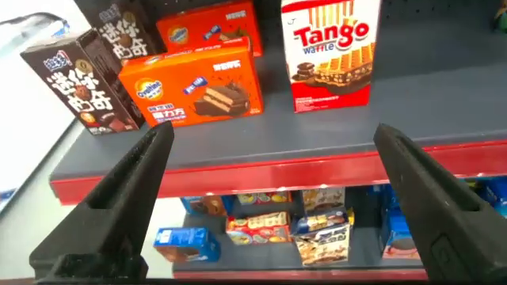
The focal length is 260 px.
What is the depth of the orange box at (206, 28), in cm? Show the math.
Real size: about 18.1 cm
Opposite edges: (158, 28), (257, 28)
Apparent size = 257 - 158 = 99 px
Depth = focal length * real size / apparent size = 260 * 18.1 / 99 = 47.5 cm
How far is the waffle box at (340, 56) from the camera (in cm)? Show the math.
Real size: about 10.1 cm
Opposite edges: (285, 56), (373, 56)
Apparent size = 373 - 285 = 88 px
Depth = focal length * real size / apparent size = 260 * 10.1 / 88 = 29.8 cm
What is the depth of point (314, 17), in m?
0.27
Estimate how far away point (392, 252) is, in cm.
55.4
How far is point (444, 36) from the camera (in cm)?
41.8
